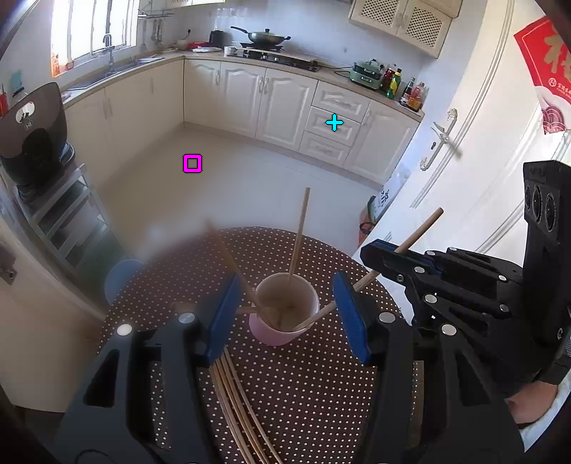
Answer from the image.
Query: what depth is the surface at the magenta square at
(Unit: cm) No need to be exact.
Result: 156 centimeters
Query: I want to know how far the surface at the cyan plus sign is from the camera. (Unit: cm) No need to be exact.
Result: 153 centimeters
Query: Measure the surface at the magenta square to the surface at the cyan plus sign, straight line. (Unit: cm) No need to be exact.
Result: 113 centimeters
